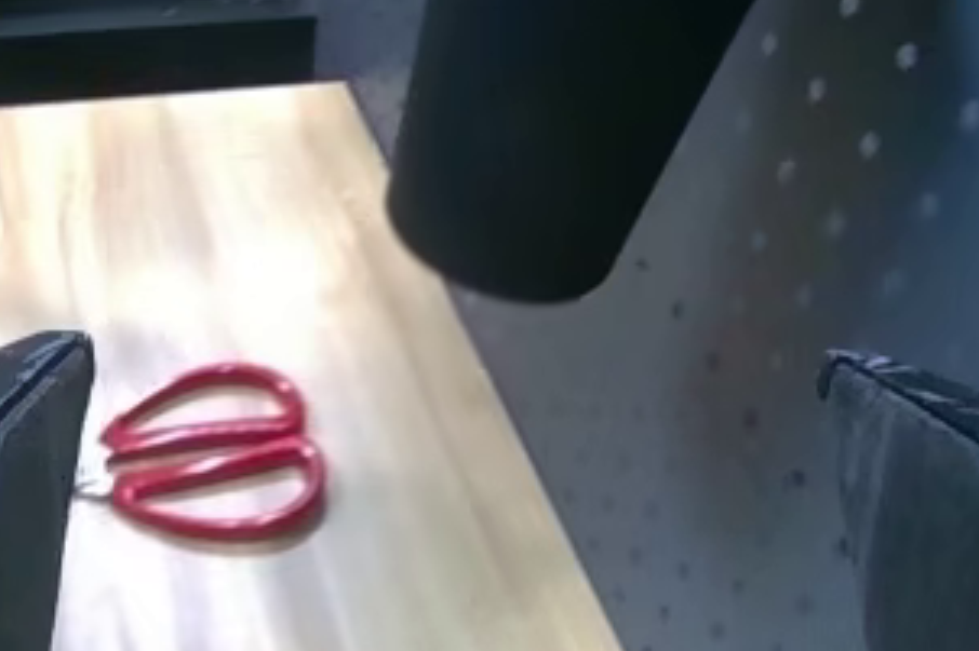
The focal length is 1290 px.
Query: Longest side of the red handle seen at (x=137, y=487) — how long?
Result: Roughly 3.0 inches.
Query: Estimate how far from the lens the red handle seen at (x=137, y=487) is.
Result: Approximately 20.2 inches.
